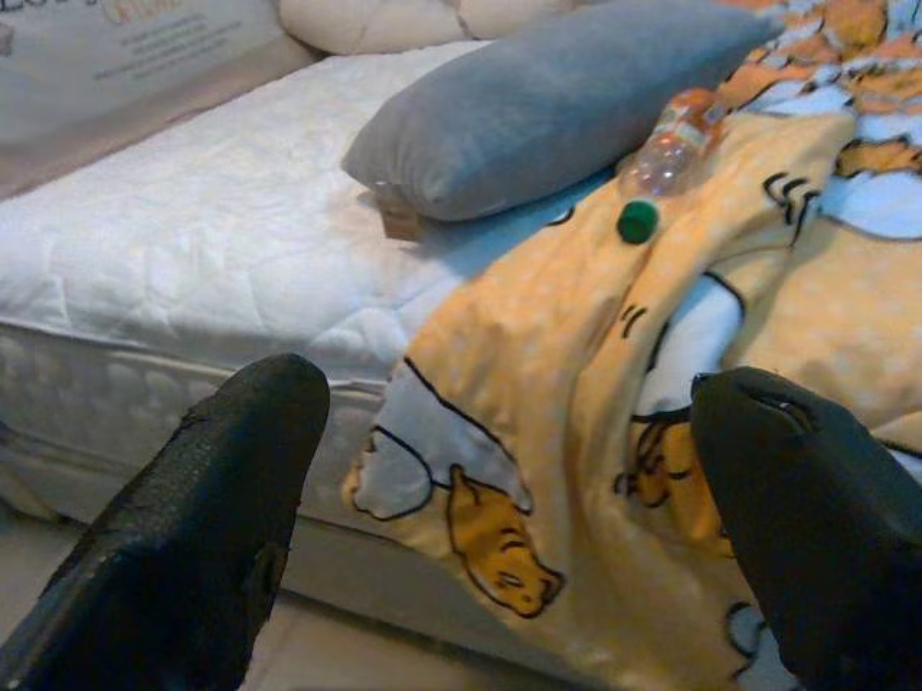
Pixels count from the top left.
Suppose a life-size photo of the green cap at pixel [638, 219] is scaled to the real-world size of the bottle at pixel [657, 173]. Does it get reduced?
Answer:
no
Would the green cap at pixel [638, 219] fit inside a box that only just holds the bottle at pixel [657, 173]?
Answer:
yes
